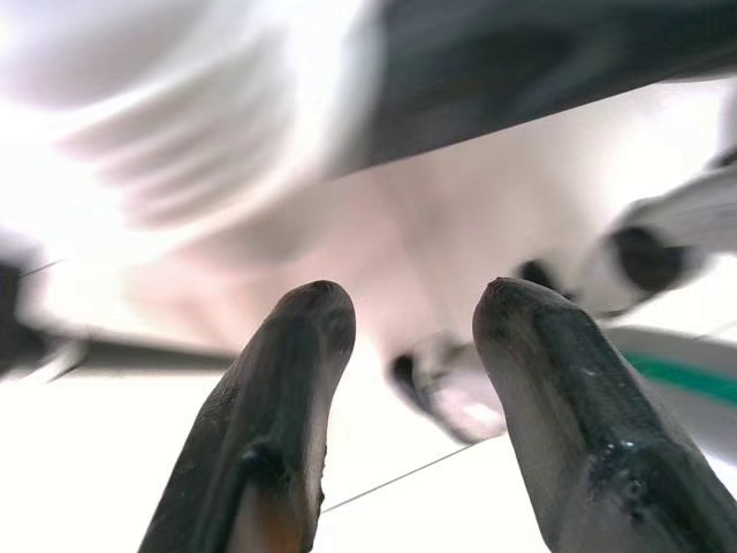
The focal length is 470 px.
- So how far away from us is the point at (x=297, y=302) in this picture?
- 0.084m
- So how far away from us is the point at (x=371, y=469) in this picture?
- 0.673m
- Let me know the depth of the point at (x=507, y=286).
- 0.092m
